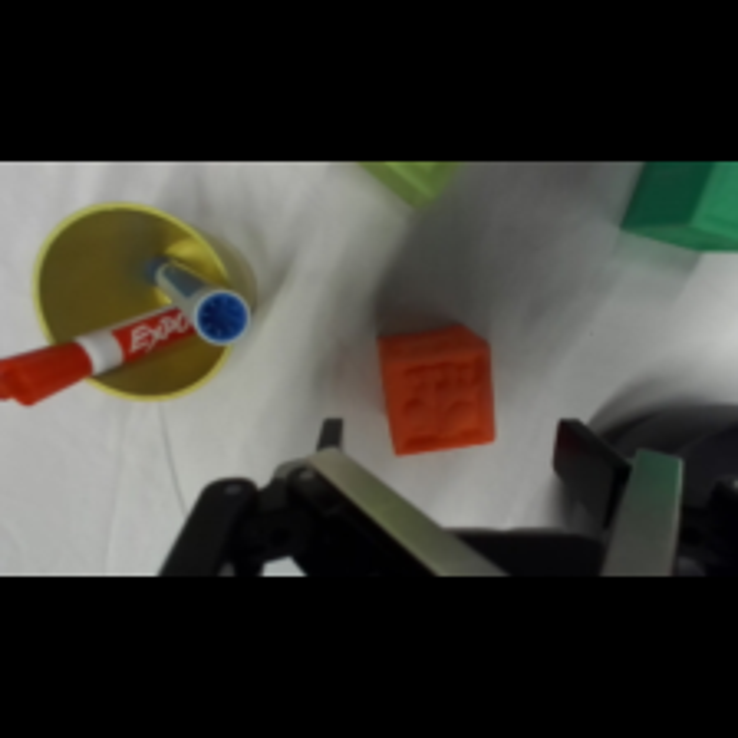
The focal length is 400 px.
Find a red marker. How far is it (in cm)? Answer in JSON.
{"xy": [103, 350], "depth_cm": 16.3}
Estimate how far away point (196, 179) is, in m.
0.219
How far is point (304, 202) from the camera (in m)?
0.225
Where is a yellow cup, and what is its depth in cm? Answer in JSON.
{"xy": [140, 301], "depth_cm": 22.1}
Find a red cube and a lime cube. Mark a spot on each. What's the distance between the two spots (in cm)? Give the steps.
Red cube: at (436, 390), depth ~ 21.0 cm
Lime cube: at (413, 179), depth ~ 17.8 cm
Offset in the image plane ~ 9.7 cm
Depth offset = 21.0 - 17.8 = 3.2 cm
Straight-line distance = sqrt(offset in the image plane**2 + depth offset**2) = sqrt(9.7**2 + 3.2**2) = 10.2 cm
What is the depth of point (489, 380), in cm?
20.8
